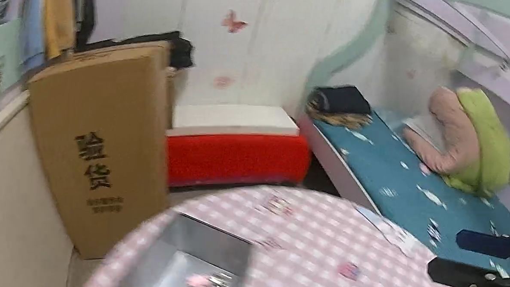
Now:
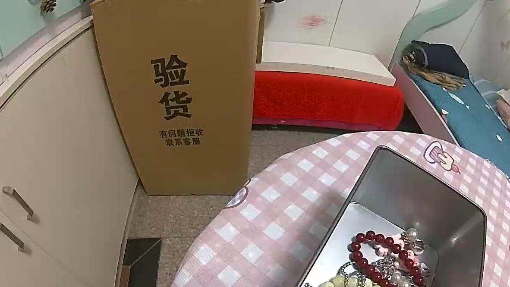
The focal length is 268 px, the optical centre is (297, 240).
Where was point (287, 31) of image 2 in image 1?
[200, 94]
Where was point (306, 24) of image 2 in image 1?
[218, 85]
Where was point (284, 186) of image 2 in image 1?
[139, 247]
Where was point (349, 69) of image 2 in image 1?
[253, 125]
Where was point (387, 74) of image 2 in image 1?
[291, 124]
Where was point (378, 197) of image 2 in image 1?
[193, 247]
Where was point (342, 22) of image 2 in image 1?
[249, 79]
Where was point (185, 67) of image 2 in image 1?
[103, 142]
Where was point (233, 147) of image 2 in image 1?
[150, 211]
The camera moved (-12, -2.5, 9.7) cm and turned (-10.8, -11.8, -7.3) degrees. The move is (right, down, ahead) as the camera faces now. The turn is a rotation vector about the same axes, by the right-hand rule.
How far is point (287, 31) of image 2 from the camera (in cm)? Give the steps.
Same point in image 1: (200, 94)
Lens distortion: too large to triangulate
Depth by eye ≈ 106.1 cm
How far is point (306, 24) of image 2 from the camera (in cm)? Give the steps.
Same point in image 1: (218, 85)
Lens distortion: too large to triangulate
Depth by eye ≈ 103.3 cm
